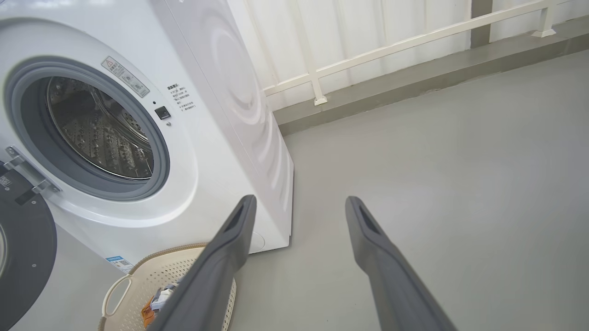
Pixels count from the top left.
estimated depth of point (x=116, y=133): 25.7 inches.
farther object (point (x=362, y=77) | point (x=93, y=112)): Point (x=362, y=77).
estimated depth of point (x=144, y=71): 14.2 inches.
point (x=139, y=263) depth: 23.9 inches.
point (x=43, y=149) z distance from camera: 18.8 inches.
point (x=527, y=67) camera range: 37.9 inches.
